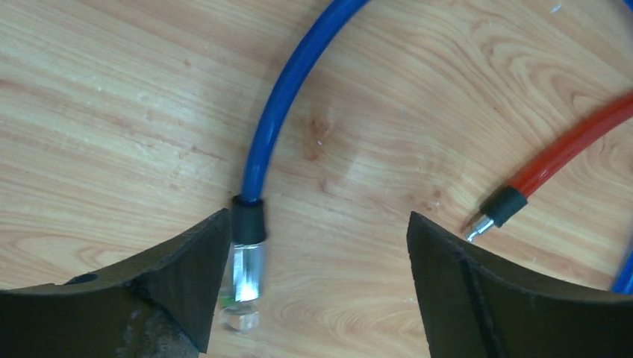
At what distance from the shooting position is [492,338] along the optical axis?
0.251ft

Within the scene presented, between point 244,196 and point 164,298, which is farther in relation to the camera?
point 244,196

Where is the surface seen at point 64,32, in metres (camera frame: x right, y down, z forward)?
(-0.122, -0.071, 0.151)

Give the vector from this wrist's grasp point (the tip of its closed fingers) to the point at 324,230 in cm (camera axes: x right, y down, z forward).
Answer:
(0.3, 1.3, 5.9)

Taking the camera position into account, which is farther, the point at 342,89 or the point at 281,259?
the point at 281,259

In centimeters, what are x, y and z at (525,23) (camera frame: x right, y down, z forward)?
(12.0, -9.4, 18.8)

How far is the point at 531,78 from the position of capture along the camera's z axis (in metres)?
0.20

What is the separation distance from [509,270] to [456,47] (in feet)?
0.48

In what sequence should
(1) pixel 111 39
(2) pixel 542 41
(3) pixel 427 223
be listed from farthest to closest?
(2) pixel 542 41, (1) pixel 111 39, (3) pixel 427 223

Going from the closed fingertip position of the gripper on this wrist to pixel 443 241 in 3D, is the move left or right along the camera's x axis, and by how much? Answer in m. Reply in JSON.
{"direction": "right", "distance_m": 0.042}

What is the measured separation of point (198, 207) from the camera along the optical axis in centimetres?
18.9

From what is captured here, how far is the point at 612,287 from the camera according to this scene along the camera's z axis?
27.6 centimetres

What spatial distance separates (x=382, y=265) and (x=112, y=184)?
175 millimetres

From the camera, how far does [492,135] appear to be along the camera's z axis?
20.8 cm

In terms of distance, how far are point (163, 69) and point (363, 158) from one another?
0.12 m

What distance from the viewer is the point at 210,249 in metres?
0.12

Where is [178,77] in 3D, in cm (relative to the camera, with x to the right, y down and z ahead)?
(-7.4, -5.4, 16.5)

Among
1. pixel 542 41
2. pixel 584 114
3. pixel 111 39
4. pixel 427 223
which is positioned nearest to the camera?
pixel 427 223

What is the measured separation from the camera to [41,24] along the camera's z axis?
0.486 ft

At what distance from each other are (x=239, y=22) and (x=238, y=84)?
3.0 centimetres

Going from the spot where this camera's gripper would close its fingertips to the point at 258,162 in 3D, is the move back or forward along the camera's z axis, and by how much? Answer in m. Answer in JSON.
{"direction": "forward", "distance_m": 0.025}

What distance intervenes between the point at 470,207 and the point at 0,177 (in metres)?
0.28

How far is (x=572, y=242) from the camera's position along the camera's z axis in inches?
9.88

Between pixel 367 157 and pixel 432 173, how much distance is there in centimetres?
4.6

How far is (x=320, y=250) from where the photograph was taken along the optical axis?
213 mm

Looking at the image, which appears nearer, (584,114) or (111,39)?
(111,39)

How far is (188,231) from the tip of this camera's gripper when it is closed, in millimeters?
58
